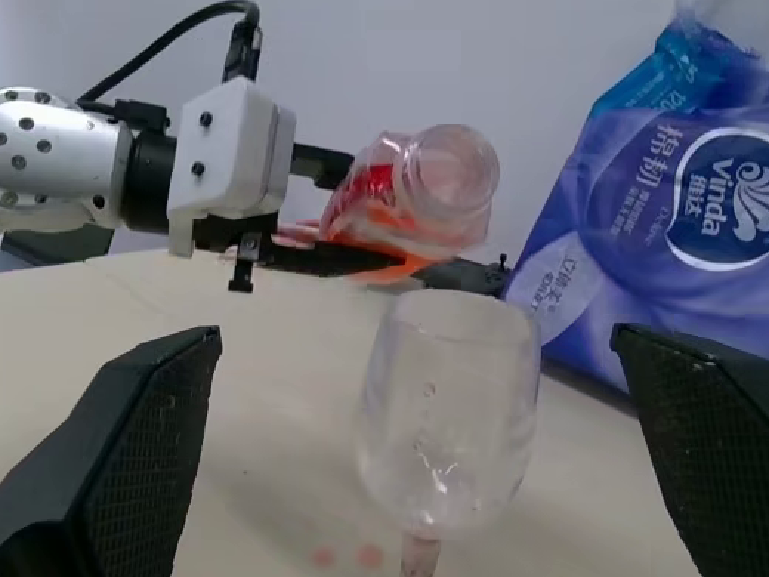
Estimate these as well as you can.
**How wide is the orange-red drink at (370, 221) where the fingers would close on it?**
63 millimeters.

